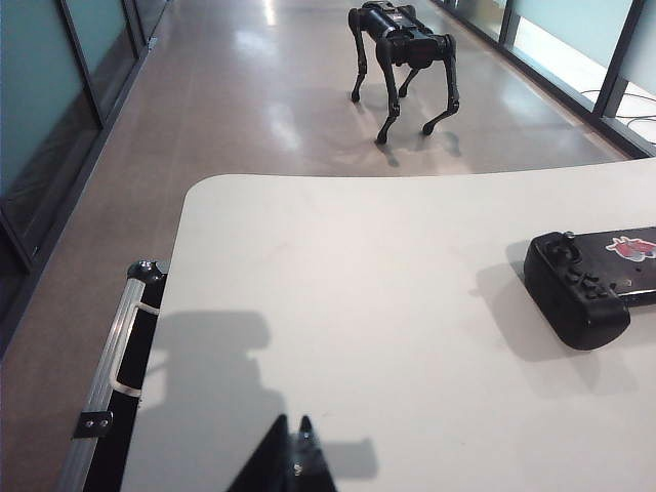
Question: Is pixel (x=542, y=74) out past 200 centimeters from the camera? Return a boolean.
Answer: true

Question: What's the depth to pixel (x=425, y=287)?
Answer: 42 centimeters

Question: pixel (x=483, y=85) vs pixel (x=460, y=383), which is further away
Answer: pixel (x=483, y=85)

Question: Could you estimate how far pixel (x=406, y=220) is from the camera?
Answer: 49 centimeters

Question: Of pixel (x=221, y=32) and pixel (x=369, y=421), which lies nearer to the camera?
Answer: pixel (x=369, y=421)

Question: Next, the distance between pixel (x=460, y=383) and pixel (x=406, y=220).
Answer: 20 centimeters

